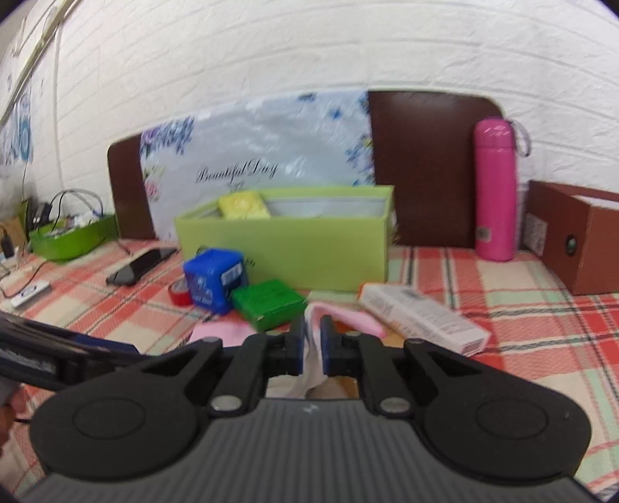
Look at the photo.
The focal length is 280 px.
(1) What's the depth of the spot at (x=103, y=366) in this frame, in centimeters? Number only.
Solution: 9.5
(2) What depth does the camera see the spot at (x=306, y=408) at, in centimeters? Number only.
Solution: 5.6
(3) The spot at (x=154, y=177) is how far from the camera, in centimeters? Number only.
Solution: 54.4
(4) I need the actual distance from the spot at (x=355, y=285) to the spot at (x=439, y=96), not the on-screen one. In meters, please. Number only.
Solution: 0.304
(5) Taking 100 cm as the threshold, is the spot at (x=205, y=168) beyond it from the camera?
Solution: No
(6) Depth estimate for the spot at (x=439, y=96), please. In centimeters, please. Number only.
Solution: 35.1
